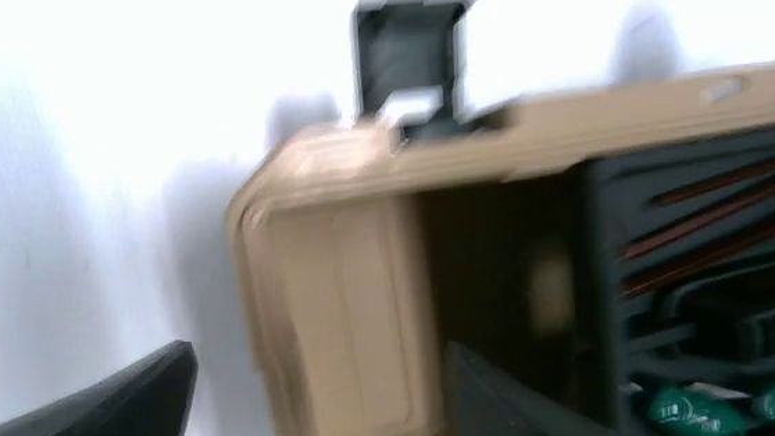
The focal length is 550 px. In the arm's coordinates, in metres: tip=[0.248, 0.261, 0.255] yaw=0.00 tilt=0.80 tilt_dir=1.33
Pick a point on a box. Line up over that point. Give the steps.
Box: at (386, 247)
Where the gripper would land: (284, 314)
Gap right in the image ≈ 0.096 m
Gap up in the image ≈ 0.021 m
Image right, in the arm's axes = (cos(yaw), sin(yaw)) = (cos(0.00), sin(0.00)) = (1.000, 0.000)
Image up, in the arm's axes = (-sin(yaw), cos(yaw)) = (0.000, 1.000)
Move = gap right * image right + gap up * image up = 0.096 * (1.000, 0.000) + 0.021 * (0.000, 1.000) = (0.096, 0.021) m
Target = tip + move = (0.248, 0.261) + (0.096, 0.021) = (0.344, 0.282) m
Distance to move = sqrt(0.096^2 + 0.021^2) = 0.098 m
Lined up before the move (within 0.02 m)? 0.098 >= 0.02, so no
